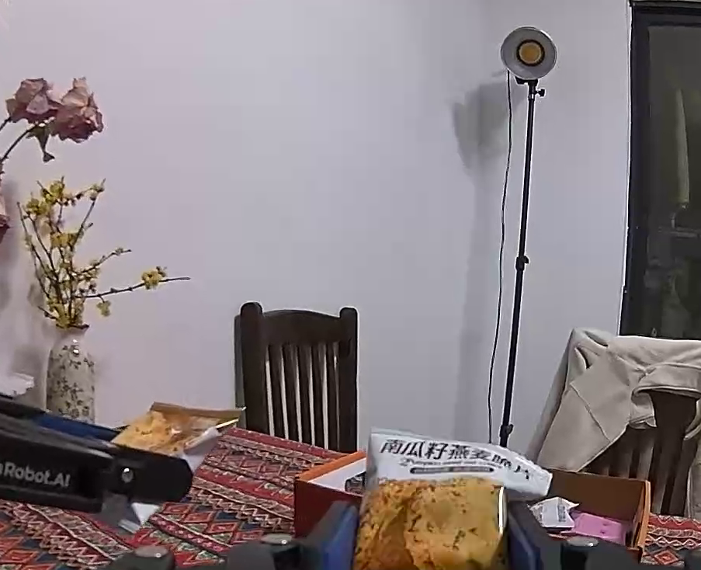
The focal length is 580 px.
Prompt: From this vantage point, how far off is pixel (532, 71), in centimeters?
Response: 176.6 centimeters

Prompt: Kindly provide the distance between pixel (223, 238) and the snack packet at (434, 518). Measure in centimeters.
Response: 105.4 centimeters

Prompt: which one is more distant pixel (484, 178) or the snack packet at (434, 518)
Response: Pixel (484, 178)

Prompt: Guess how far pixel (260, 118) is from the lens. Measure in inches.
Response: 47.1 inches

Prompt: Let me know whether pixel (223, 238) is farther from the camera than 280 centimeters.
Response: No

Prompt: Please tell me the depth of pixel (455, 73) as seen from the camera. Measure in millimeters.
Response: 1992 millimeters

